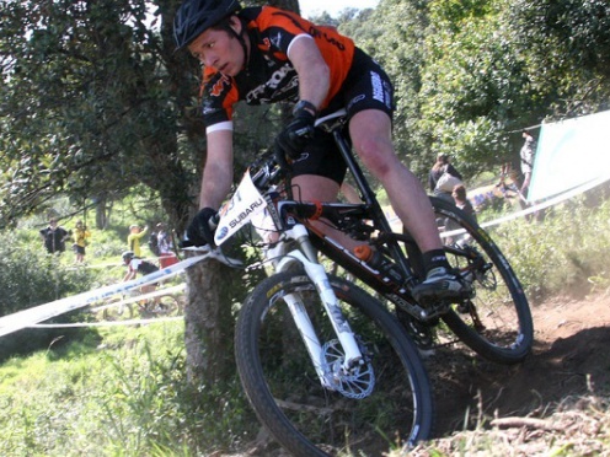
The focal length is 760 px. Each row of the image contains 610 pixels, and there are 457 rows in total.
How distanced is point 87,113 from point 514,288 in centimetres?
280

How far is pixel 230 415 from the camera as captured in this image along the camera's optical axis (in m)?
4.12

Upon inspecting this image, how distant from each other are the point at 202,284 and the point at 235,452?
1.46 metres

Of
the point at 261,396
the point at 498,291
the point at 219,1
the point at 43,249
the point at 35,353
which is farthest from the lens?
the point at 43,249

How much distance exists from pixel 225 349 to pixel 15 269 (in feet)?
38.3

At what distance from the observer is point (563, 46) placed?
11615mm

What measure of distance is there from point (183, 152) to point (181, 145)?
2.5 inches

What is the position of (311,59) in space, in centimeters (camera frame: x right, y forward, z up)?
(3, 336, 75)

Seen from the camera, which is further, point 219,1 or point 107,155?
point 107,155

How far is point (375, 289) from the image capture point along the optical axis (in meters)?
3.68

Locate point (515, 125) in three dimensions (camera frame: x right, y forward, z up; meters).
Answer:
(4.28, 15.52, 2.08)

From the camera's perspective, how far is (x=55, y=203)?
627cm

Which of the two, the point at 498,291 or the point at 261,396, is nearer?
the point at 261,396

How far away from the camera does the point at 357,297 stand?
323 centimetres

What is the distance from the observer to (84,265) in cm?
1692

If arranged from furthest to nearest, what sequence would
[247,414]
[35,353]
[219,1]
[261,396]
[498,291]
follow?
[35,353], [498,291], [247,414], [219,1], [261,396]

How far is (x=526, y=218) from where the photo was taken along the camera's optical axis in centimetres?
1041

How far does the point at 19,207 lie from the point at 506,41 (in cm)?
1179

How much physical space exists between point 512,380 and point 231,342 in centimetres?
177

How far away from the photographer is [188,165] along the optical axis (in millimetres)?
5428

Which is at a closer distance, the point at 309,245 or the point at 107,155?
the point at 309,245

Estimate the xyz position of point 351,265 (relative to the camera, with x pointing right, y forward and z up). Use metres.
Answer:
(0.22, 3.57, -0.18)

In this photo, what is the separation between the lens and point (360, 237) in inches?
145
